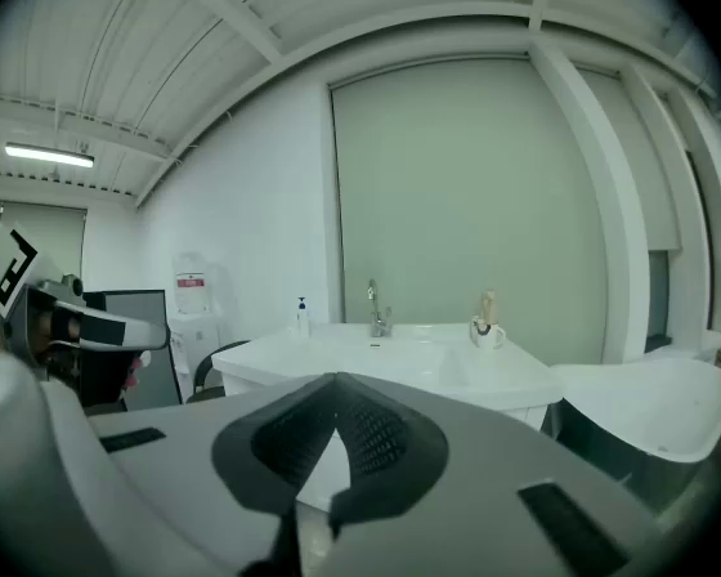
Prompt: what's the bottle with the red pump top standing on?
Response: The pump is blue; it's on the white sink counter.

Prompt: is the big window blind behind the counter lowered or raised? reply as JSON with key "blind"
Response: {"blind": "lowered"}

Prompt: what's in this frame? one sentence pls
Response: A wrist-camera view of a bathroom-like setup, with a gripper in front of a white sink counter that has a faucet, a pump bottle and a cup, plus a white tub to the right.

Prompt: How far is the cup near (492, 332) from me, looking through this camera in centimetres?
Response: 61 cm

